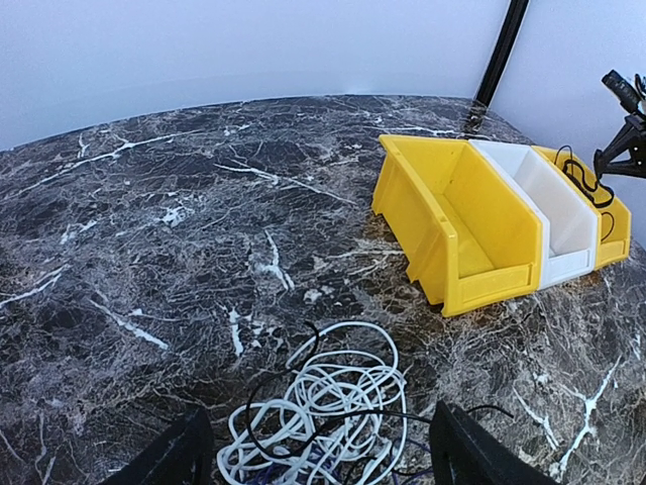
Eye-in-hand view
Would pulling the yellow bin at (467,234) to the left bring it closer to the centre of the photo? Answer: yes
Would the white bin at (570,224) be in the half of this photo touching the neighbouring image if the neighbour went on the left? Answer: no
